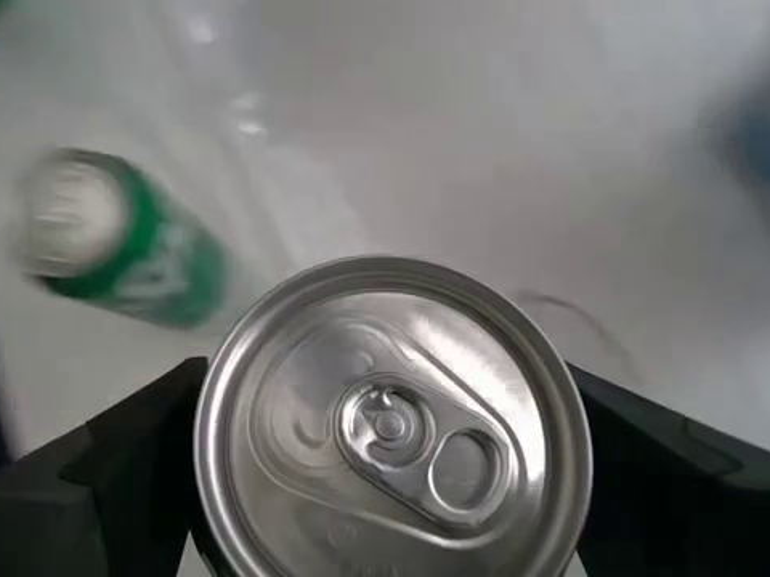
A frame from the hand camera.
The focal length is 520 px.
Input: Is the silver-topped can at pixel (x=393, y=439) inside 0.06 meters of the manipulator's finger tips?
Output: Yes
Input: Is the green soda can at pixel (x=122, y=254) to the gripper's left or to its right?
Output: Left
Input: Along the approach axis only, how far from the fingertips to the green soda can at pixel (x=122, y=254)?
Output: 10.4 centimeters
